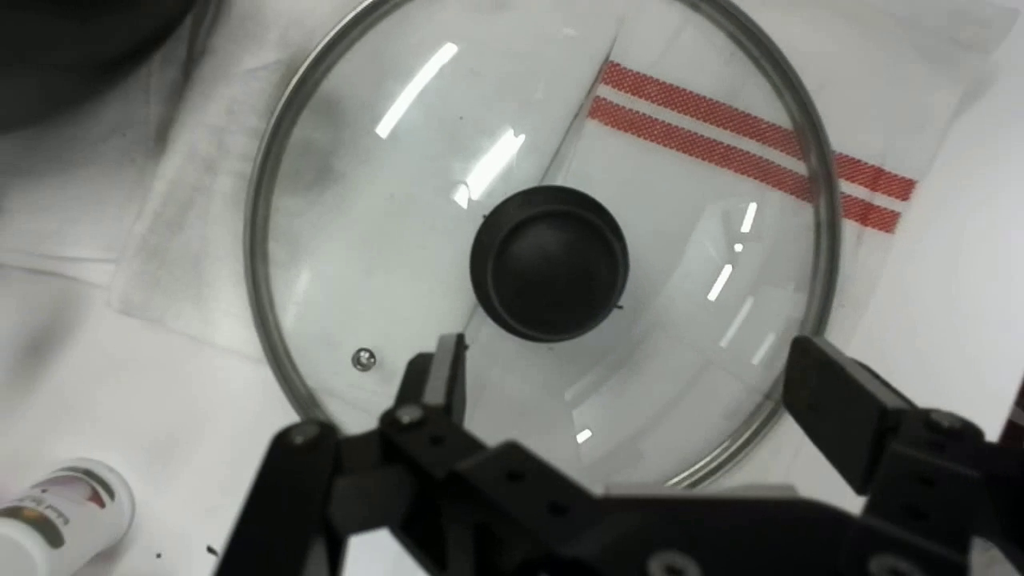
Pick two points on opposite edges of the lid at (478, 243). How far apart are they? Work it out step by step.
Physical size ≈ 25.3 cm
Edge pixels: (246, 243), (838, 243)
Size in pixels = 838 - 246 = 592 px
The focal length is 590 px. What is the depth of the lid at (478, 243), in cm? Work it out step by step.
Distance = focal length · physical size / size in pixels = 590 · 25.3 / 592 = 25.2 cm
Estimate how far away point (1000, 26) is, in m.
0.244
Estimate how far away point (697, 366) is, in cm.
26.6
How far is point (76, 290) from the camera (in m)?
0.258
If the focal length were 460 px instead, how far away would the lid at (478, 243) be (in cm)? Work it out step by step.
Distance = focal length · physical size / size in pixels = 460 · 25.3 / 592 = 19.7 cm
